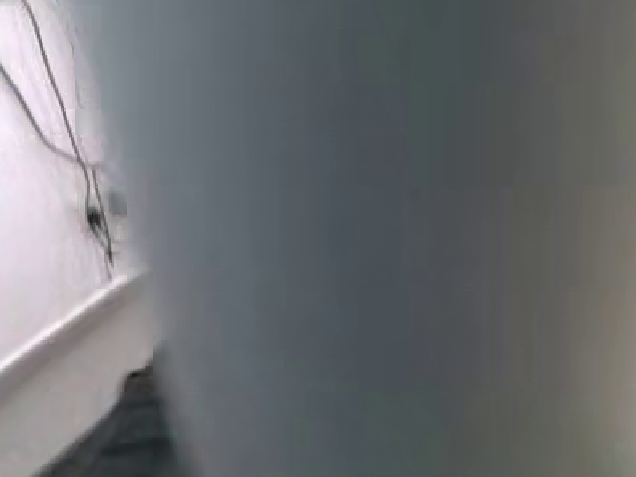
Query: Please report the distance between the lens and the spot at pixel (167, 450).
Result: approx. 0.068 m
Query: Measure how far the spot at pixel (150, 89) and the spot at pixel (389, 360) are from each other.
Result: approx. 0.030 m
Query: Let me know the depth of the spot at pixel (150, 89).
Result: approx. 0.052 m
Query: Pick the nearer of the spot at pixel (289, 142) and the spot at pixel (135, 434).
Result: the spot at pixel (289, 142)
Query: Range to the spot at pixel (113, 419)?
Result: approx. 0.076 m
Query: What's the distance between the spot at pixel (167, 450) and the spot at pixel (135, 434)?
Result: approx. 0.005 m
